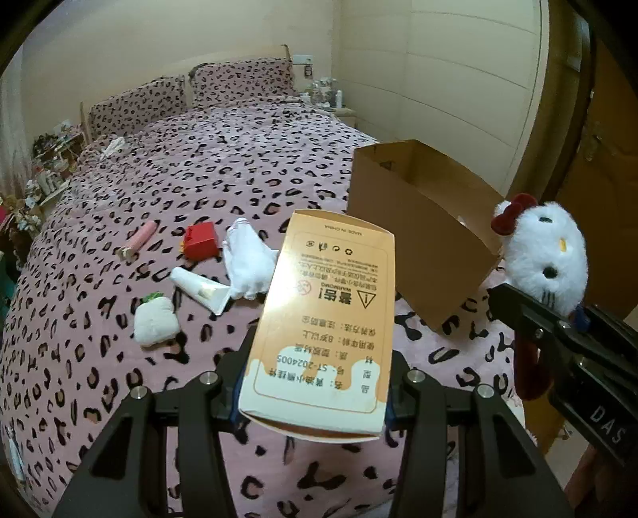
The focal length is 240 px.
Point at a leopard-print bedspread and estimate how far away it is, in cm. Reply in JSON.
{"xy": [199, 175], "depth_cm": 58.5}
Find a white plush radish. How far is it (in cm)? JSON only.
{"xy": [156, 320], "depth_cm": 28.0}
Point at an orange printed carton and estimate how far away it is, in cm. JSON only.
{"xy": [327, 318], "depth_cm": 7.6}
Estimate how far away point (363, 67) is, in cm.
131.8
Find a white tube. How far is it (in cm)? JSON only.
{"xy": [199, 288], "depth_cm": 32.6}
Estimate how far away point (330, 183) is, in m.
0.526
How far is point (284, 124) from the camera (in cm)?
91.5
